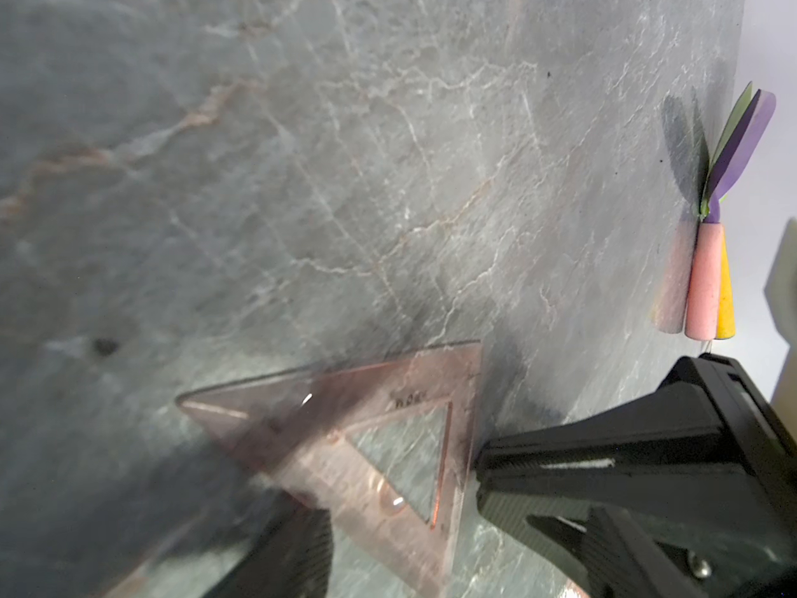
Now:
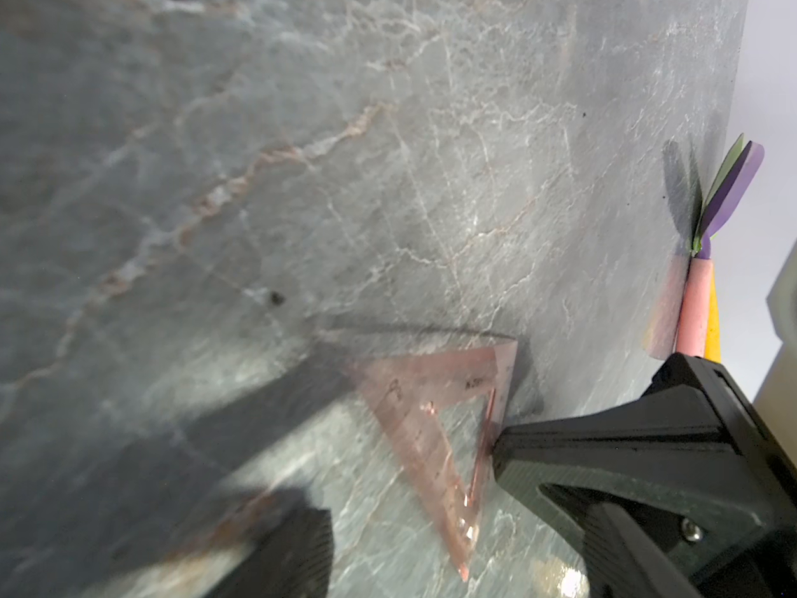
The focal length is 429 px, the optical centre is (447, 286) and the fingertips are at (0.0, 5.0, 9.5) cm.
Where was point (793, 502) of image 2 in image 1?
out of view
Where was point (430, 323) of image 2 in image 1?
[355, 342]
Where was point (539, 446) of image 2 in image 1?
[521, 475]
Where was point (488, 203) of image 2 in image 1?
[424, 191]
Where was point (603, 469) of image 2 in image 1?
[592, 500]
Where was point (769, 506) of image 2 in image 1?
[785, 538]
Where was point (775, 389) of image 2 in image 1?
[790, 389]
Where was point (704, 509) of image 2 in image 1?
[709, 543]
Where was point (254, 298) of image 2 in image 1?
[64, 351]
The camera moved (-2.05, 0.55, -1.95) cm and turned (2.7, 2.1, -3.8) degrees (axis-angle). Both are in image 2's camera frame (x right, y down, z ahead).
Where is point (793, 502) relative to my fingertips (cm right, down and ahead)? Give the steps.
Match in image 1: out of view, so can't triangulate
Depth ~ 12.6 cm
Right of the camera ~ 10.2 cm
Down from the camera ~ 6.0 cm
Offset = (right, down, depth) - fingertips = (10.2, 6.0, 12.6) - (0.0, 5.0, 9.5) = (10.2, 1.0, 3.1) cm
Between the fingers? no
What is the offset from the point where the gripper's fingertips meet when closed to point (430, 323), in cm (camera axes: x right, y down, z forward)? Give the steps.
Match in image 1: (355, 342)
Lens distortion: small
With the camera's turn undone = (355, 342) rotated by (-2.7, -2.1, 3.8) degrees = (333, 356)
Shift in x = 333 - 430 = -97 px
Pixels from centre = 333 - 447 = -114 px
Depth = (focal length * move right - pixels from centre * move ahead) / shift = (429 * (-2.05) - (-114) * (-1.95)) / (-97) = (-879.45 - 222.3) / (-97) = -1101.75 / (-97) = 11.4 cm
Right of the camera = (x - centre x) * depth / focal length = (430 - 447) * 11.4 / 429 = -0.5 cm
Down from the camera = (y - centre y) * depth / focal length = (323 - 286) * 11.4 / 429 = 1.0 cm
Offset = (right, down, depth) - fingertips = (-0.5, 1.0, 11.4) - (0.0, 5.0, 9.5) = (-0.5, -4.0, 1.9) cm
Between the fingers? no
